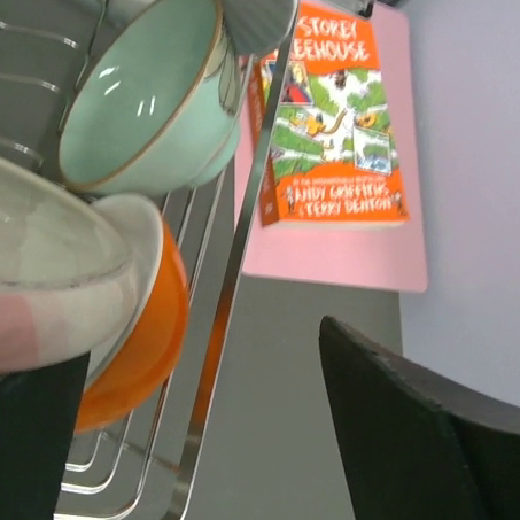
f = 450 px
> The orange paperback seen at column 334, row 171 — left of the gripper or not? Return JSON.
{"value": false}
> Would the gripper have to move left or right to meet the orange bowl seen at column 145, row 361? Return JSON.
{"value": "left"}
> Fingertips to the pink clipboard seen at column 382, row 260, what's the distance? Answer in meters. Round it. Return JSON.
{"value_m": 0.31}
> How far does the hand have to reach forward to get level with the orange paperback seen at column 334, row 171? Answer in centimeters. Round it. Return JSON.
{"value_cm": 21}
